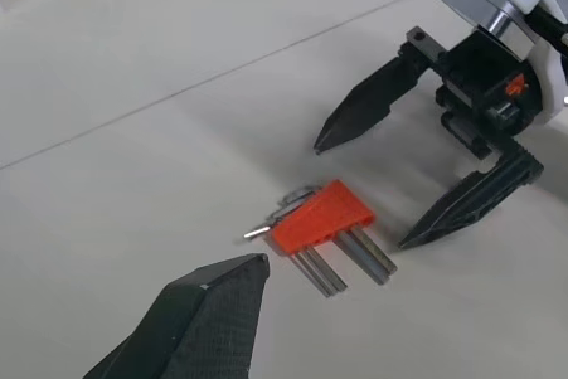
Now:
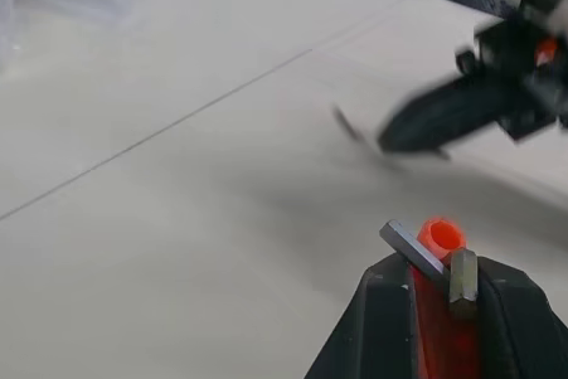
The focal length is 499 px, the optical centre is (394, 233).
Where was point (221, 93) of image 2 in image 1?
[365, 5]
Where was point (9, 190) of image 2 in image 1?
[205, 58]
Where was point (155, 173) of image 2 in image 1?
[309, 59]
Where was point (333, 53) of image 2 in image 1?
out of view
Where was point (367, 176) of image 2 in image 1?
hidden
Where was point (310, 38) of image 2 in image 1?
out of view
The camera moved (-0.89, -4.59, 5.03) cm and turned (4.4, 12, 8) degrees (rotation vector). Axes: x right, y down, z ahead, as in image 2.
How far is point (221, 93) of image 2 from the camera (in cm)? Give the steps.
Same point in image 1: (365, 5)
Lens distortion: small
With the camera's turn undone = (365, 5) rotated by (-4.4, -12, -8) degrees = (230, 55)
Shift in y = 55 - 93 = -38 px
Pixels from centre = 55 - 233 = -178 px
Depth = (focal length * move down - pixels from centre * move ahead) / shift = (499 * (-4.59) - (-178) * 5.03) / (-38) = (-2290.41 - (-895.34)) / (-38) = -1395.07 / (-38) = 36.7 cm
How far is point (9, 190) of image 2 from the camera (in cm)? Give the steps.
Same point in image 1: (205, 58)
Lens distortion: too large to triangulate
Depth by eye: about 24.3 cm
